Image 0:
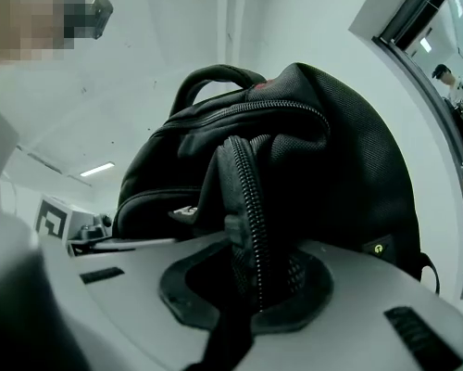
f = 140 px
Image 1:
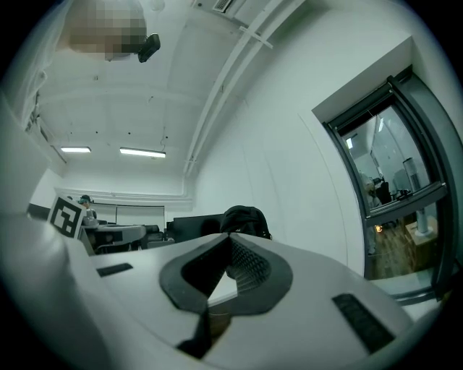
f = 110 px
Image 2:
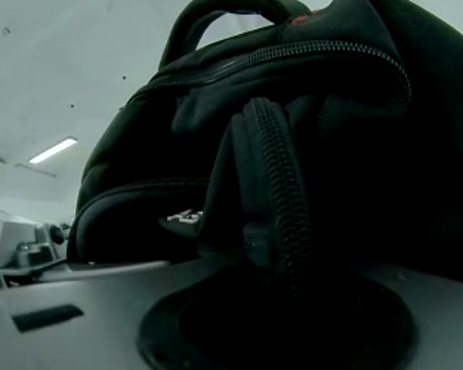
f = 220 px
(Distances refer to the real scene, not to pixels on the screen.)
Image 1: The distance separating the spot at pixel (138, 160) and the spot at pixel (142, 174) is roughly 0.46 metres.
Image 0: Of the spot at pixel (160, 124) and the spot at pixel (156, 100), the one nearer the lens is the spot at pixel (156, 100).
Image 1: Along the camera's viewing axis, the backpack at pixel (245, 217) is 0.64 metres out.
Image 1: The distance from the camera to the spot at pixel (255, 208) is 0.67 metres.
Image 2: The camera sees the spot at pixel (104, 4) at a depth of 1.70 metres.
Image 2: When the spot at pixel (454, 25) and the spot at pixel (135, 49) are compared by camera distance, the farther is the spot at pixel (135, 49).
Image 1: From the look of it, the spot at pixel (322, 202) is 0.59 metres from the camera.
